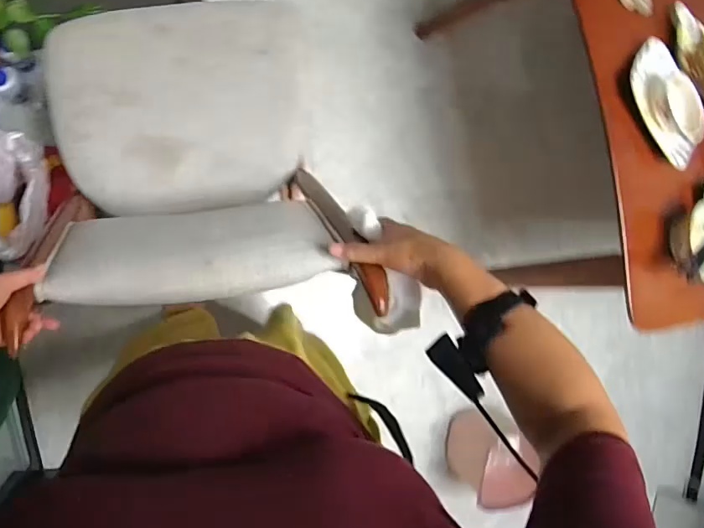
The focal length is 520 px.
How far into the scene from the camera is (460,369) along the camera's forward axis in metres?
0.479

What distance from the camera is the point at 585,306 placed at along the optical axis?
1.685 meters

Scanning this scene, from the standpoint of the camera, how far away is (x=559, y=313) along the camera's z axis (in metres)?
1.697

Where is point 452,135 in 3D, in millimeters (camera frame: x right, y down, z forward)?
(307, -370, 1457)

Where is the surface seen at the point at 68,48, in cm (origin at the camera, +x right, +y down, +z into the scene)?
(-48.2, -41.2, 77.5)

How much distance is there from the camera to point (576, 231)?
5.177ft

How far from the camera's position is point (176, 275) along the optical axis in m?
0.554

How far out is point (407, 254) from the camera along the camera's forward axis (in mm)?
526

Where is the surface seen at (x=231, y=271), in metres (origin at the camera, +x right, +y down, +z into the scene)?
(-0.137, 0.009, 0.574)

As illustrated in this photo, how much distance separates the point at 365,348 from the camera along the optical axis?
1392mm

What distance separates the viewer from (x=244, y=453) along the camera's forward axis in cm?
33.0

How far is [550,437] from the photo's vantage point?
37.9cm
